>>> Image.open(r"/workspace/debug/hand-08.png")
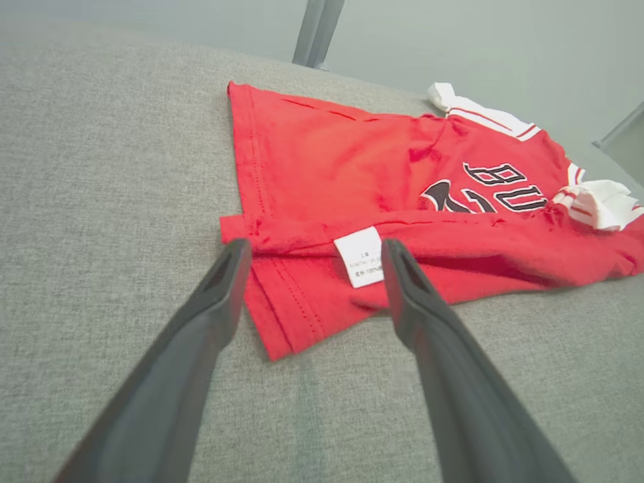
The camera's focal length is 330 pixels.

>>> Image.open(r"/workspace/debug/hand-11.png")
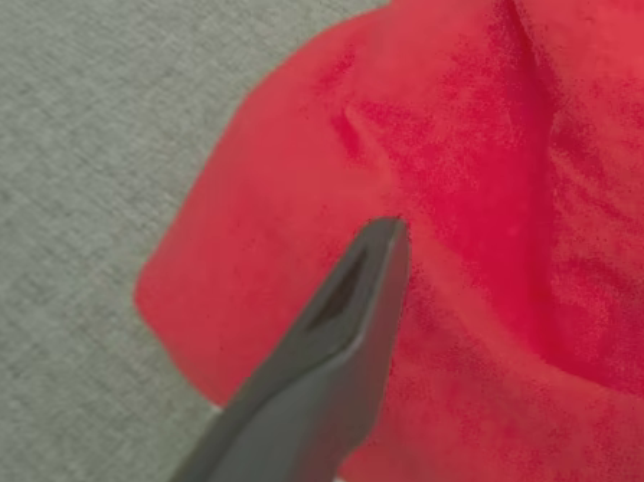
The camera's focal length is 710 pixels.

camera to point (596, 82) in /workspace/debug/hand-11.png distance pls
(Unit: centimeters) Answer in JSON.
{"estimate_cm": 11.3}

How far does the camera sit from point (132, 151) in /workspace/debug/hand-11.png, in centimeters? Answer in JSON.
{"estimate_cm": 16.3}

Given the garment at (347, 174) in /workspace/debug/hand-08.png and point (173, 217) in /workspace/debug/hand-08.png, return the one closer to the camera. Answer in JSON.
{"estimate": "point (173, 217) in /workspace/debug/hand-08.png"}

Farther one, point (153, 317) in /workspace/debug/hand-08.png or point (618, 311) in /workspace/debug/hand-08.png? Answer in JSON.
{"estimate": "point (618, 311) in /workspace/debug/hand-08.png"}

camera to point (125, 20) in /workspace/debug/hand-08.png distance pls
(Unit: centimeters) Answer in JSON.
{"estimate_cm": 52.5}

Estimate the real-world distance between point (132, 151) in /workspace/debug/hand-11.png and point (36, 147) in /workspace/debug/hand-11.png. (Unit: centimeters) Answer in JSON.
{"estimate_cm": 1.9}

